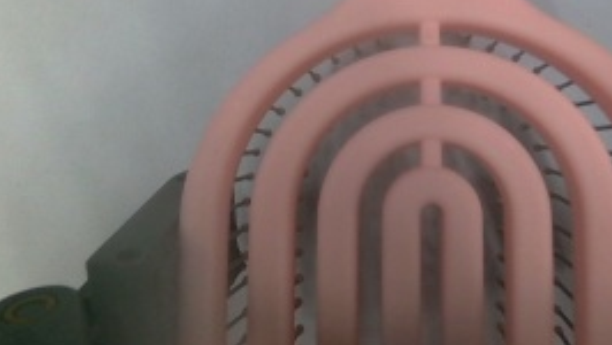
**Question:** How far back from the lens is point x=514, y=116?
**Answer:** Around 6.9 cm.

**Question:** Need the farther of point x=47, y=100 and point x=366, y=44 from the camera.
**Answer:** Point x=47, y=100 is deeper.

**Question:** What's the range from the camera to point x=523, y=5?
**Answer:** Depth: 6.8 cm.

